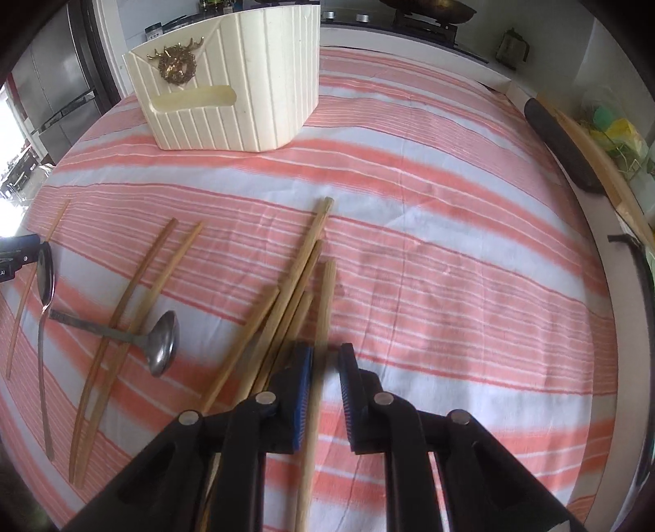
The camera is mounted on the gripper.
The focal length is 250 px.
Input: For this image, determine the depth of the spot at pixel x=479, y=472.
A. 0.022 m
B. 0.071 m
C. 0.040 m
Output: C. 0.040 m
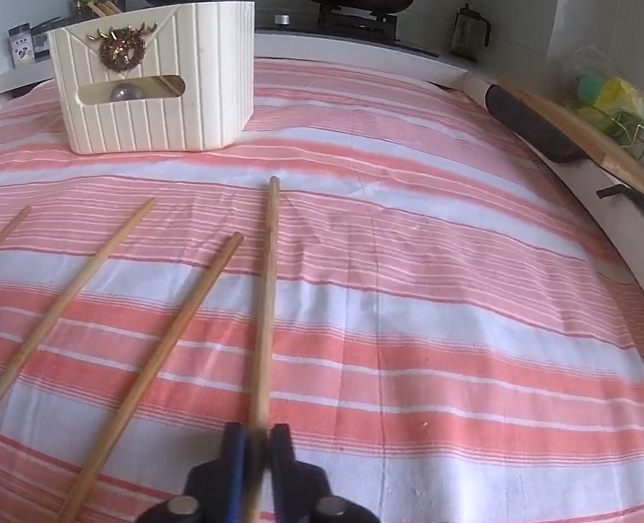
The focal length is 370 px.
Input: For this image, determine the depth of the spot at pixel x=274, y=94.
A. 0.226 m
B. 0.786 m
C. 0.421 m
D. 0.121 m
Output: C. 0.421 m
